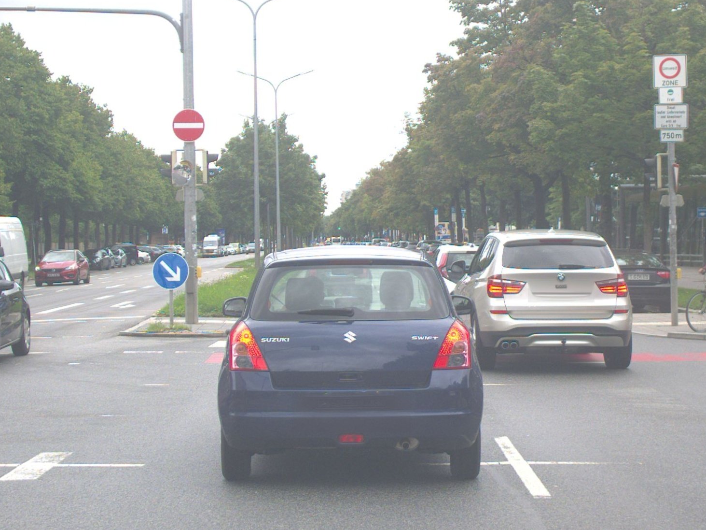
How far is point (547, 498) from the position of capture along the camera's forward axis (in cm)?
995

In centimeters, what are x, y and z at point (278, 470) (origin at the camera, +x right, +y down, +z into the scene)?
(-45, 121, 984)

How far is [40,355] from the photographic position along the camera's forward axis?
2214 cm

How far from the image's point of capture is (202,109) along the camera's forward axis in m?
29.6

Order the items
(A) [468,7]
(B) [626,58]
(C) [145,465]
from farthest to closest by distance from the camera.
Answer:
(A) [468,7], (B) [626,58], (C) [145,465]

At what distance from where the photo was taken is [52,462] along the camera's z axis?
463 inches

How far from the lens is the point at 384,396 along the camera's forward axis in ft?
31.9

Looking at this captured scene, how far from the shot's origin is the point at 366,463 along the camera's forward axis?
1017cm

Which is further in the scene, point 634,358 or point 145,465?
point 634,358

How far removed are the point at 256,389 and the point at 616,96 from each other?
42.3 meters

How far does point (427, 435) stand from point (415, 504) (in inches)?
18.1

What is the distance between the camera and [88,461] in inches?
465

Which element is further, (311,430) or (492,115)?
(492,115)

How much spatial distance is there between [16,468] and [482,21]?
5659 centimetres

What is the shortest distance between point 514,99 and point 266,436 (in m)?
44.2

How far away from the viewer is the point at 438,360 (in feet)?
32.0

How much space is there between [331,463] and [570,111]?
34250 mm

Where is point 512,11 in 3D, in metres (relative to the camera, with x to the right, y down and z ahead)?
(6.25, -9.87, 64.77)

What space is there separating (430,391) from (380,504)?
0.74m

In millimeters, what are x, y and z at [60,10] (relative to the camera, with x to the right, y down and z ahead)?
(-5269, -4541, 29708)

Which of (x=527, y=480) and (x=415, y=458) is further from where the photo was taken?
(x=527, y=480)

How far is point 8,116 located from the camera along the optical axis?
76864 mm

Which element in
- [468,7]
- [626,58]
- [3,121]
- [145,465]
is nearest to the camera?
[145,465]
